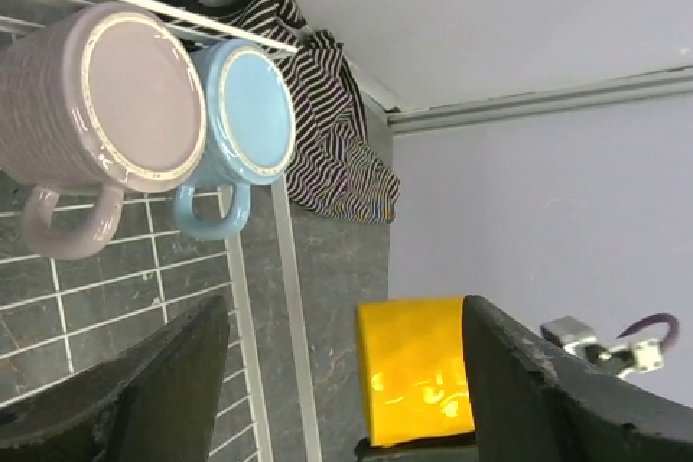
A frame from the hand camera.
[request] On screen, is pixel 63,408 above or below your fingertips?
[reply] below
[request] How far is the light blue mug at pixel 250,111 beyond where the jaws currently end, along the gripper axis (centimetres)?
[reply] 23.4 cm
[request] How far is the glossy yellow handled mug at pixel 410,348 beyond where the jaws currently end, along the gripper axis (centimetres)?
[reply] 7.4 cm
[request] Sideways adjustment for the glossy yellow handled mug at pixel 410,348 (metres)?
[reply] right 0.037 m
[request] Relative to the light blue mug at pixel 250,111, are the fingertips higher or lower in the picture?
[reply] lower
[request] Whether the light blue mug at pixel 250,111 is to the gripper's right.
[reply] nope
